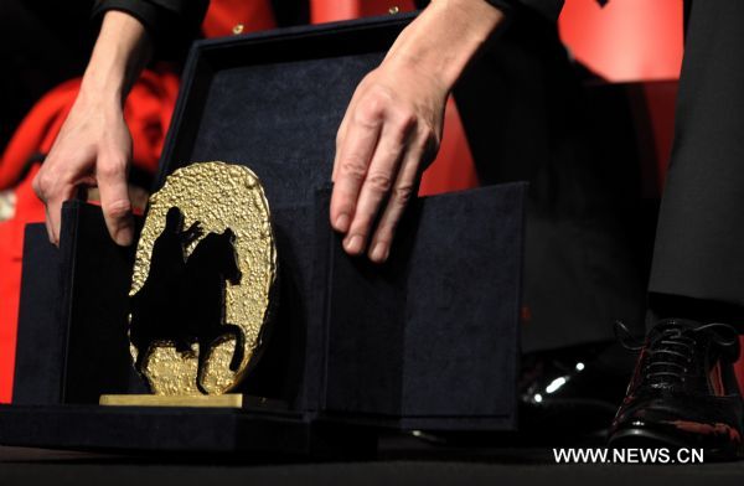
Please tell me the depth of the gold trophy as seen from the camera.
1.46 m.
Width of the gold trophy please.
0.13 m.
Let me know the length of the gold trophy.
0.23 m.
